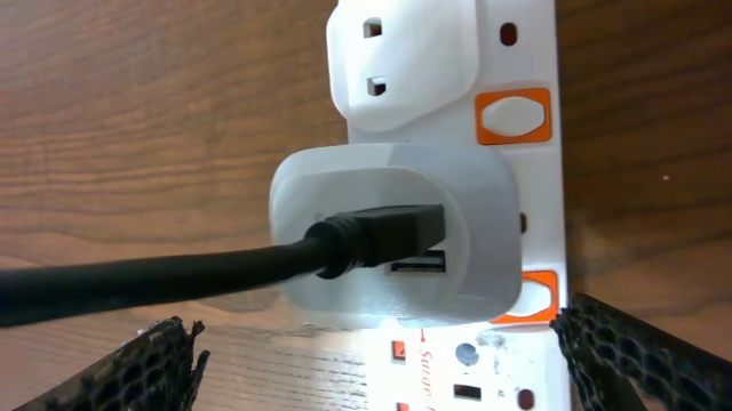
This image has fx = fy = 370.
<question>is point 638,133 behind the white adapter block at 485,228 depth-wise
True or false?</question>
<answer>True.</answer>
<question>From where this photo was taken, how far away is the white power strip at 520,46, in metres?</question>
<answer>0.105 metres.</answer>
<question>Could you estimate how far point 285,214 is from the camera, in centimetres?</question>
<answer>10.0 centimetres.</answer>
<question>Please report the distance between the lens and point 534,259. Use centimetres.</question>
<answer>11.1 centimetres.</answer>
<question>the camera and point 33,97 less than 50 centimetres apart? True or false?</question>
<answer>True.</answer>
